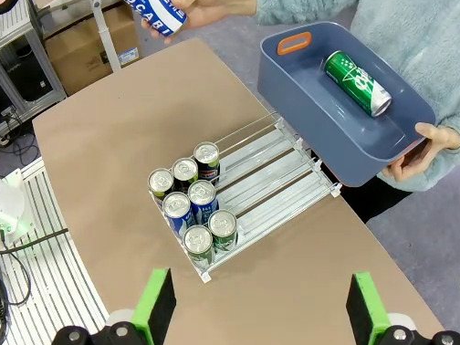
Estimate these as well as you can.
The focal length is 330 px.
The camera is 69.5 centimeters above the table.
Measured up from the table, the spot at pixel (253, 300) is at 0.0 centimeters.
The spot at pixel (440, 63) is 37.1 centimeters above the table.
